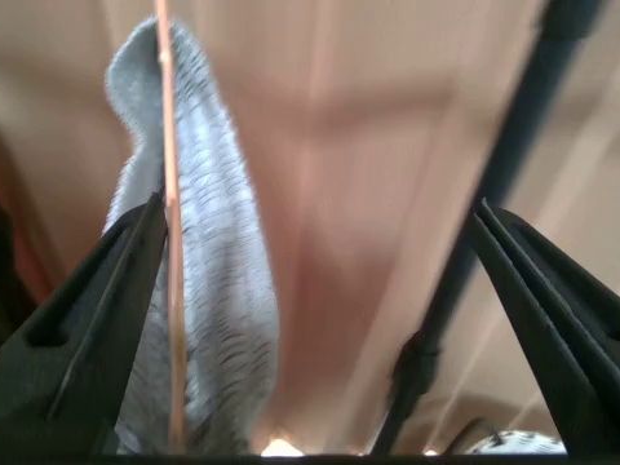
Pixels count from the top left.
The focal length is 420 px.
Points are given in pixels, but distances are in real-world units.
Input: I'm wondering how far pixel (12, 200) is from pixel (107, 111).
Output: 184 millimetres.
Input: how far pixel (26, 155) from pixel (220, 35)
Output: 240 millimetres.
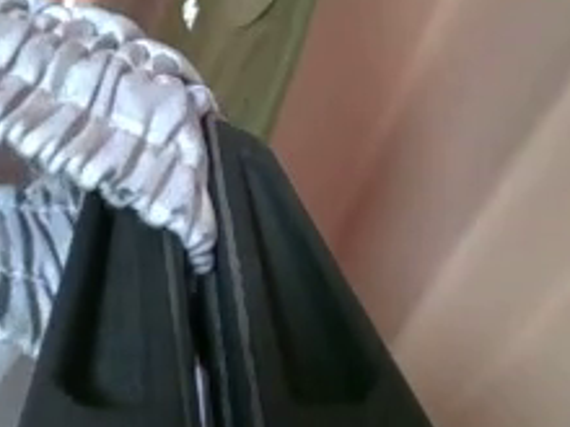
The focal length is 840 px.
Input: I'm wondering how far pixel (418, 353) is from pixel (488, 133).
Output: 272 millimetres.
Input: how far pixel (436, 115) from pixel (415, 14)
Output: 91 millimetres.
